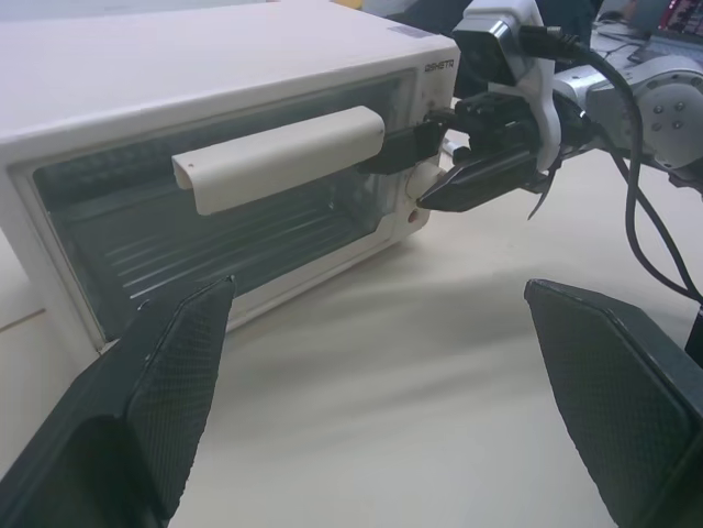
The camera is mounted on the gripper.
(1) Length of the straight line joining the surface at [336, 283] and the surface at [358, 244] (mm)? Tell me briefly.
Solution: Just about 39 millimetres.
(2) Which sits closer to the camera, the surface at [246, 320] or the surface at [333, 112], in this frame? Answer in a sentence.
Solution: The surface at [333, 112] is in front.
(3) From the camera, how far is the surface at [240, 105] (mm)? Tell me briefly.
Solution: Roughly 214 millimetres.
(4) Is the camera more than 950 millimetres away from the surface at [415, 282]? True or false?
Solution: false
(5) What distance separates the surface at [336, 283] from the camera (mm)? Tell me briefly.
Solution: About 376 millimetres.
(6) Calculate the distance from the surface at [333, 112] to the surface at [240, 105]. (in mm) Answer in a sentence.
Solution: It's about 67 millimetres.
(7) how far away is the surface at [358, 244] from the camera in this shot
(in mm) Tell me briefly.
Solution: Roughly 368 millimetres.
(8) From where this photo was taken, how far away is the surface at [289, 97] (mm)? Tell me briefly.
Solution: Looks like 231 millimetres.
